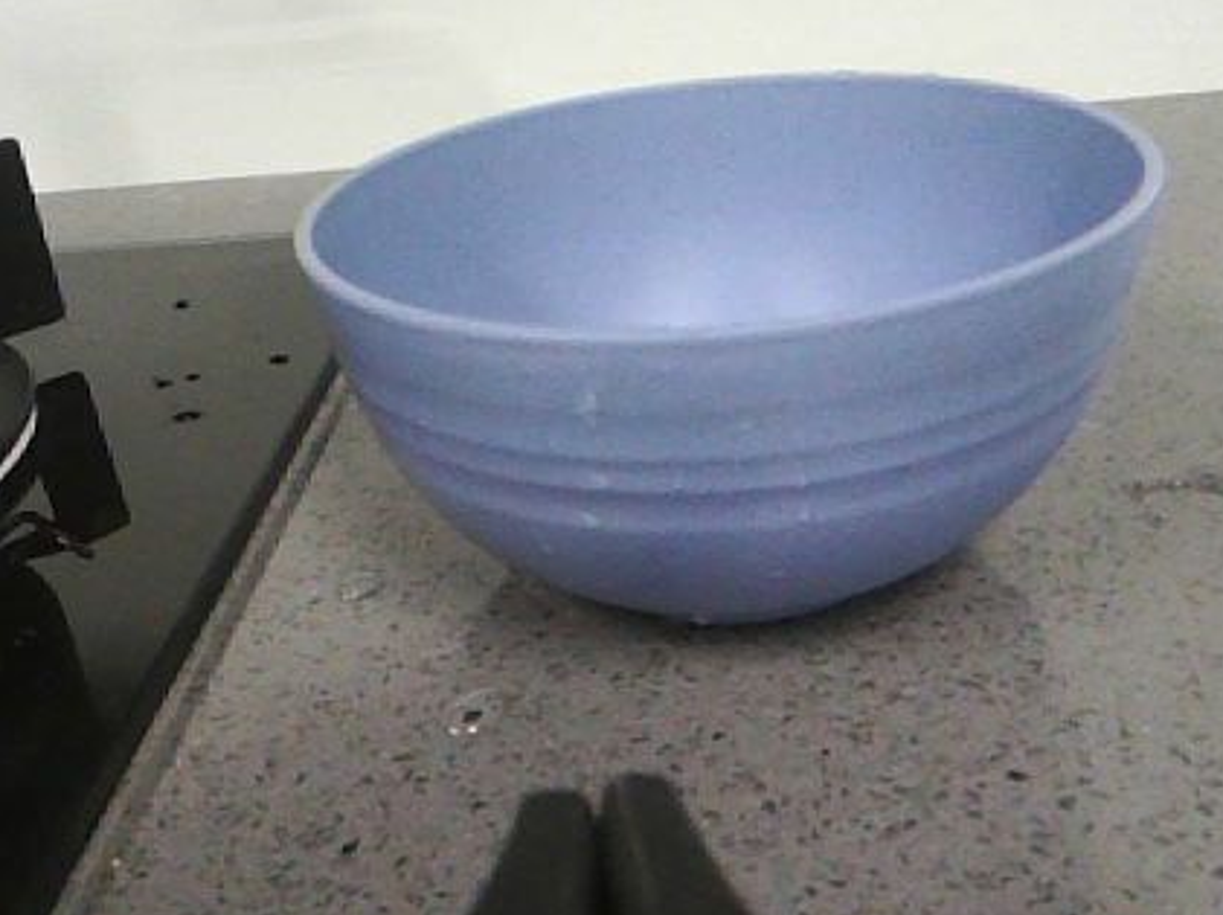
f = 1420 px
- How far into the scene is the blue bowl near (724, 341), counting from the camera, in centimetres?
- 19 centimetres
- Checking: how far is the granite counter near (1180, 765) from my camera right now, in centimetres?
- 22 centimetres
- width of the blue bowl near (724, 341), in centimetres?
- 12 centimetres
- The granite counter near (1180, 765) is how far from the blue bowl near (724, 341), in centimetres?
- 10 centimetres
